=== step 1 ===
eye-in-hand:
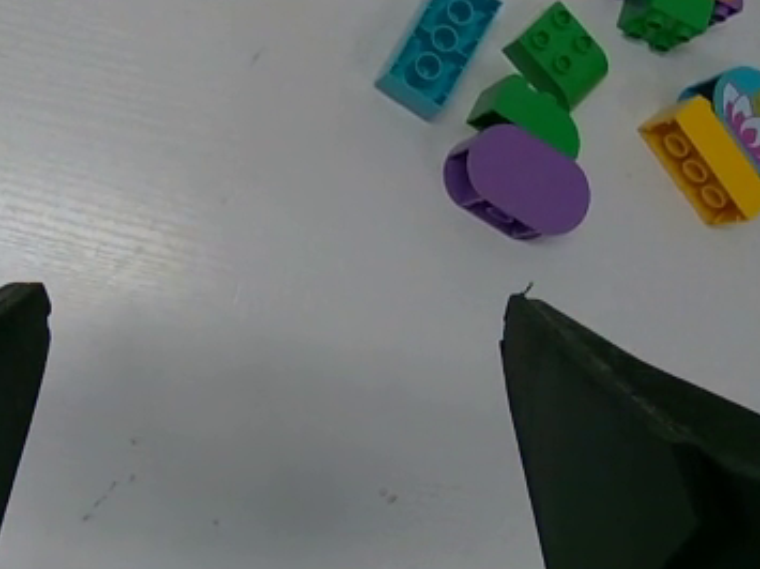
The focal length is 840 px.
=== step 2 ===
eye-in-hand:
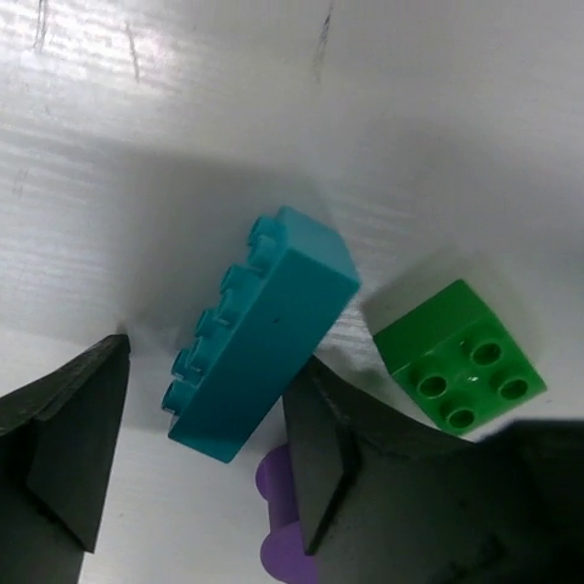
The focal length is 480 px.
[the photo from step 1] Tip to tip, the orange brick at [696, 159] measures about 7 centimetres.
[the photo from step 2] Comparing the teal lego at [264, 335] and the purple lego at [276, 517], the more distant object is the purple lego.
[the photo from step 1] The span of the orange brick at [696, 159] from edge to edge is 4 centimetres.
